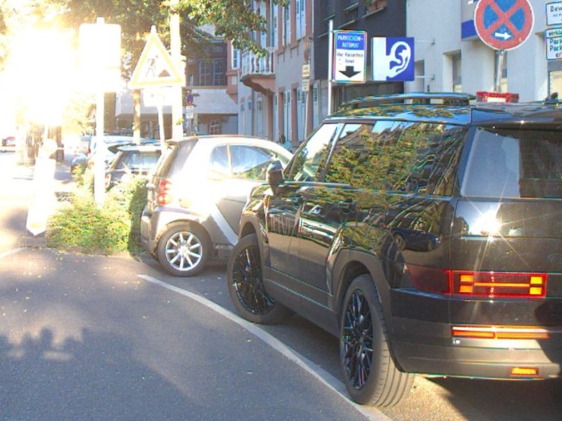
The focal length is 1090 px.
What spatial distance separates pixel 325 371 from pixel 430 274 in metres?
1.71

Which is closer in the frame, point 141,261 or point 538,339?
point 538,339

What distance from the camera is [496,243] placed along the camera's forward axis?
548 centimetres

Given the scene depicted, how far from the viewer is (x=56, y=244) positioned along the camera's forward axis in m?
15.8

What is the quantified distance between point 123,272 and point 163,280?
877 mm

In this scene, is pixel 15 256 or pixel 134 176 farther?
pixel 134 176

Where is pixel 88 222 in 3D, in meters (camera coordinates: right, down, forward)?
(-2.76, 0.17, 15.50)

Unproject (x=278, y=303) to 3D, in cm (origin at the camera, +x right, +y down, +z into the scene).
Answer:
(-3, 73, 914)

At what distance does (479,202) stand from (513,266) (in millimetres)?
333

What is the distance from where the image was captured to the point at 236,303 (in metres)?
10.2

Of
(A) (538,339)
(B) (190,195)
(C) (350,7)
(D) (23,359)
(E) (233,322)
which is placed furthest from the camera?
(C) (350,7)

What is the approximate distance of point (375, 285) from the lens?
6.39 m

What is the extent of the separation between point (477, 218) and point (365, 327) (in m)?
1.37

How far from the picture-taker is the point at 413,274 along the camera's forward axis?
5.82 m

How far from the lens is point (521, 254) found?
5.58 metres

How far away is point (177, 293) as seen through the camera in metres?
10.8

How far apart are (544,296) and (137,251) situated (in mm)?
9870

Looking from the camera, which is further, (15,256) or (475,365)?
(15,256)

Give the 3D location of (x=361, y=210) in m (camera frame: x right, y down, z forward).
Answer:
(0.49, 0.00, 6.79)

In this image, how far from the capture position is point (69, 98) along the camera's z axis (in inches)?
642

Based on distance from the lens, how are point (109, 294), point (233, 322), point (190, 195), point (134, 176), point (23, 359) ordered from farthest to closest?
point (134, 176), point (190, 195), point (109, 294), point (233, 322), point (23, 359)

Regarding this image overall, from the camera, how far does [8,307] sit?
31.8ft

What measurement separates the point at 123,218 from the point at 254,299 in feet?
20.7
